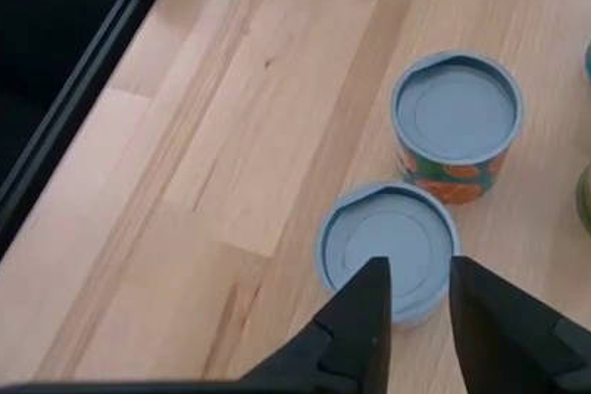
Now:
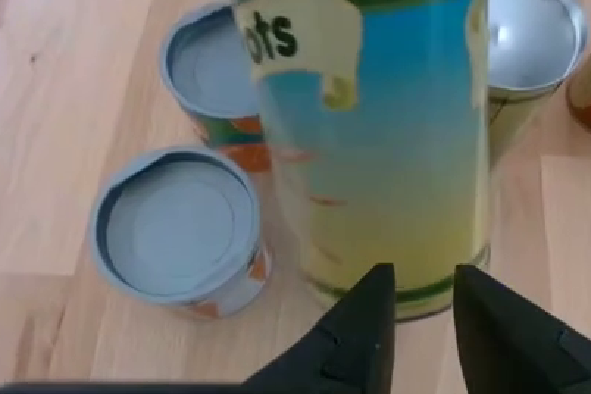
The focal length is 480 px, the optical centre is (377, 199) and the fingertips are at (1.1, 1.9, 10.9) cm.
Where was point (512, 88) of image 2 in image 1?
out of view
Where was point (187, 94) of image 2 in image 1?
[406, 131]
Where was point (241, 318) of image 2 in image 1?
[414, 335]
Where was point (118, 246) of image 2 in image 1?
[333, 255]
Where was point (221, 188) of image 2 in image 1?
[425, 225]
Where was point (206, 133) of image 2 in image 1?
[414, 167]
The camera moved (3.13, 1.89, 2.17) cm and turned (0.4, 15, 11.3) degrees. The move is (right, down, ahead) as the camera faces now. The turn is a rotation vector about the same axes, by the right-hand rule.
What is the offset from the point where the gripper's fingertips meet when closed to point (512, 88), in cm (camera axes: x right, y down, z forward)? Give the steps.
In image 1: out of view, so can't triangulate
Estimated depth: about 17.7 cm
Right of the camera = (x - centre x) * depth / focal length = (512 - 377) * 17.7 / 480 = 5.0 cm
Down from the camera = (y - centre y) * depth / focal length = (88 - 199) * 17.7 / 480 = -4.1 cm
From the fingertips = (right, down, depth) - fingertips = (5.0, -4.1, 17.7) - (1.1, 1.9, 10.9) = (3.9, -6.0, 6.8) cm
Is that point where the fingertips would close? no
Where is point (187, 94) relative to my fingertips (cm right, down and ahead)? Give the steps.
In image 1: (406, 131)
Lens distortion: small
Without the rotation = (406, 131) rotated by (-0.4, -15, -11.3) degrees = (266, 141)
Shift in x = 266 - 187 = 79 px
Pixels from centre = 266 - 377 = -111 px
Depth = (focal length * move right - pixels from centre * move ahead) / shift = (480 * 3.13 - (-111) * 2.17) / 79 = (1502.4 - (-240.87)) / 79 = 1743.27 / 79 = 22.1 cm
Right of the camera = (x - centre x) * depth / focal length = (187 - 377) * 22.1 / 480 = -8.7 cm
Down from the camera = (y - centre y) * depth / focal length = (94 - 199) * 22.1 / 480 = -4.8 cm
From the fingertips = (right, down, depth) - fingertips = (-8.7, -4.8, 22.1) - (1.1, 1.9, 10.9) = (-9.8, -6.7, 11.2) cm
Is that point where the fingertips would close? no
